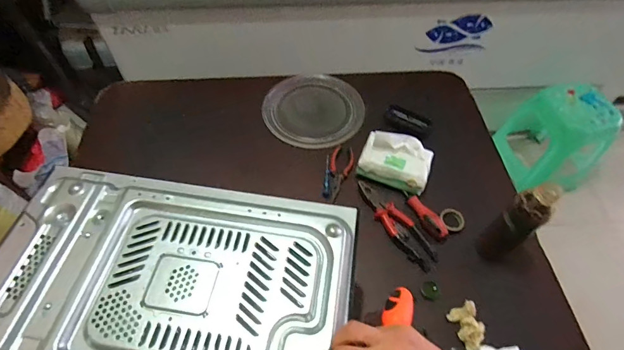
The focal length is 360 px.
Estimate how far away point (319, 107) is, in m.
0.879
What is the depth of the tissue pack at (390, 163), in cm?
75.1
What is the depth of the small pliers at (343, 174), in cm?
78.1
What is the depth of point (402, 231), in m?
0.694
